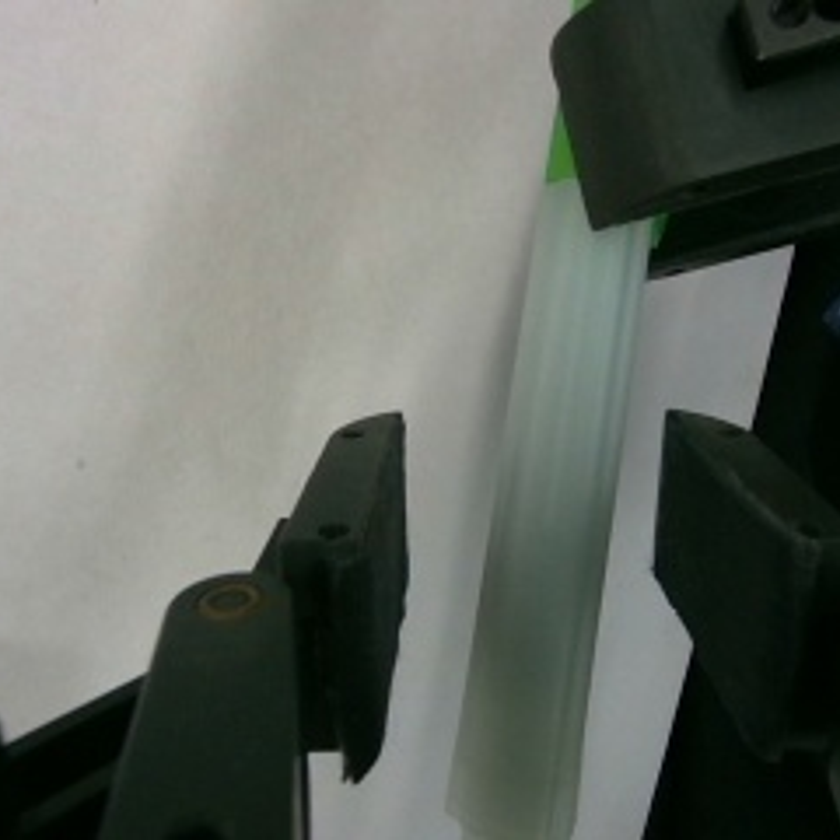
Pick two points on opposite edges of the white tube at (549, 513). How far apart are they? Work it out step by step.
Real size ≈ 1.3 cm
Endpoints: (493, 506), (611, 521)
Size in the image = √((611 − 493)² + (521 − 506)²) = 119 px
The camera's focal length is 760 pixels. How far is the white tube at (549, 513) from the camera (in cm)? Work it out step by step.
Depth = focal length × real size / size in the image = 760 × 1.3 / 119 = 8.3 cm
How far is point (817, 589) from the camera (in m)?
0.071
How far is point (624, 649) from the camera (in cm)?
17.9
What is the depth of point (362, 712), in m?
0.076
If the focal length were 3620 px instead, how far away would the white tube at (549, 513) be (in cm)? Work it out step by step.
Depth = focal length × real size / size in the image = 3620 × 1.3 / 119 = 39.5 cm
